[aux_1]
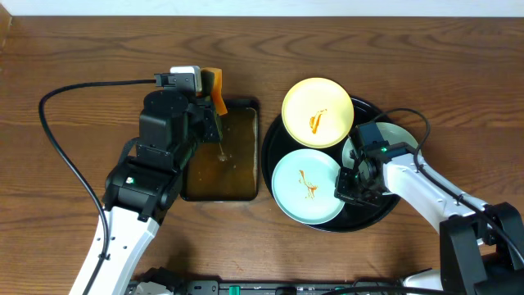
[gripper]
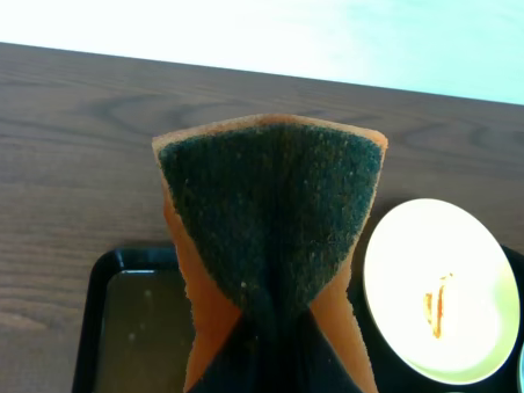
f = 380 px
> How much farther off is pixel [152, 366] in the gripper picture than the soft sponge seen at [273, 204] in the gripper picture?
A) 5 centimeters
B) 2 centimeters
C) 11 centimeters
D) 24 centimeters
D
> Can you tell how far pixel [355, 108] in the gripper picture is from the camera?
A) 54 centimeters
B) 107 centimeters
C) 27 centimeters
A
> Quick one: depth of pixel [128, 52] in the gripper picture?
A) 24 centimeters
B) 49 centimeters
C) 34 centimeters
B
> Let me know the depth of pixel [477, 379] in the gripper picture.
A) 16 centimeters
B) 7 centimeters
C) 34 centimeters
C
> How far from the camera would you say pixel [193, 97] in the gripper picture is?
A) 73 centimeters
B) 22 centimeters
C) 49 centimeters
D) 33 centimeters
C
